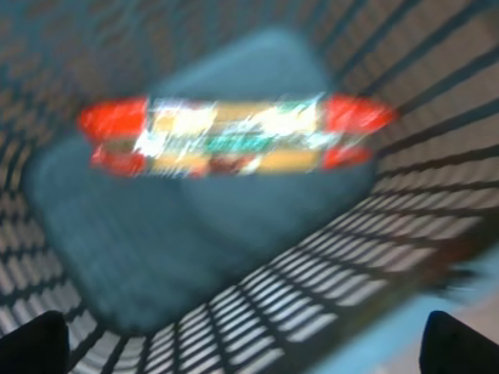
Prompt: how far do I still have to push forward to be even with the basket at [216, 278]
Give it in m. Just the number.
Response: 0.274

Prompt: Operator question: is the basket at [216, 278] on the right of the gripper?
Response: No

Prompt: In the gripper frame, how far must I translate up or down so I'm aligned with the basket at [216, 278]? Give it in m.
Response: 0.198 down

